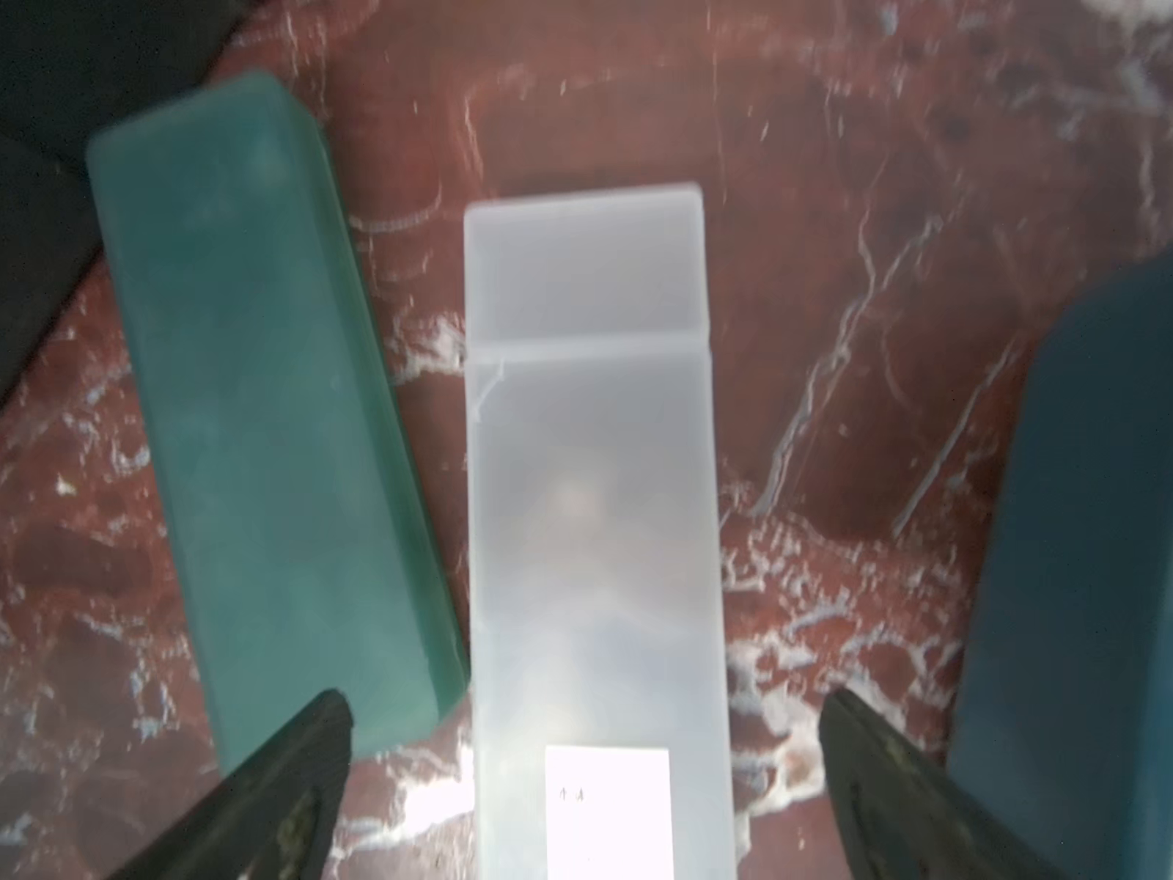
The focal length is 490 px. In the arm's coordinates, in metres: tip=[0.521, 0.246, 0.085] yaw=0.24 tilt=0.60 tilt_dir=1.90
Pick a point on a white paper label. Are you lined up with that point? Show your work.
White paper label: at (605, 786)
Spot straight below the gripper: (593, 651)
Gap right in the picture ~ 0.004 m
Gap up in the picture ~ -0.035 m
Picture right, in the arm's axes = (cos(yaw), sin(yaw)) = (cos(0.24), sin(0.24)) = (0.971, 0.238)
Picture up, in the arm's axes = (-sin(yaw), cos(yaw)) = (-0.238, 0.971)
Move = gap right * picture right + gap up * picture up = 0.004 * (0.971, 0.238) + (-0.035) * (-0.238, 0.971) = (0.012, -0.033) m
Target = tip + move = (0.521, 0.246) + (0.012, -0.033) = (0.533, 0.213) m
Distance to move = sqrt(0.012**2 + (-0.033)**2) = 0.035 m
Lined up (within 0.02 m)? 0.035 >= 0.02, so no
